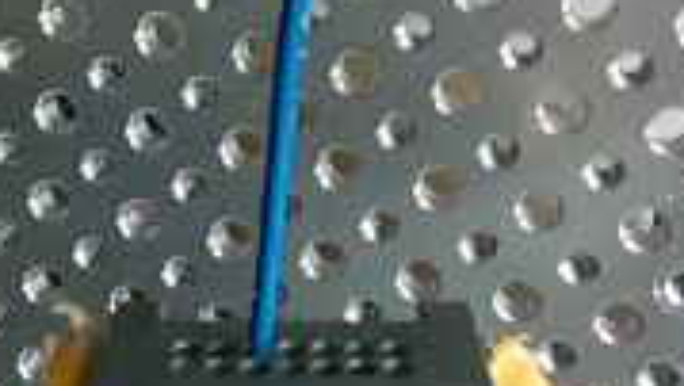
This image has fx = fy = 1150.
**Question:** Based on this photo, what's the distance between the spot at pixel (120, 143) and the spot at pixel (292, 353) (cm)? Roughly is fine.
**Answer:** 12 centimetres

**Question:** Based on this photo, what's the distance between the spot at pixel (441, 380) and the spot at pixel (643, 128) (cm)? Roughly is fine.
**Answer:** 11 centimetres

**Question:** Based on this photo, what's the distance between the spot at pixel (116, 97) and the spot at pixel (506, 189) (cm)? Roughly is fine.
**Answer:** 8 centimetres

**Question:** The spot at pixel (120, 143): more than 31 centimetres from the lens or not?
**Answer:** No

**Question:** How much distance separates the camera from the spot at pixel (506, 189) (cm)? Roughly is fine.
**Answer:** 23 centimetres

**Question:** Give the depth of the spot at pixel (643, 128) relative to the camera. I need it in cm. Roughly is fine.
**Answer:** 22 centimetres

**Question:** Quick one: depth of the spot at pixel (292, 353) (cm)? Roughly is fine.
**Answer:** 13 centimetres

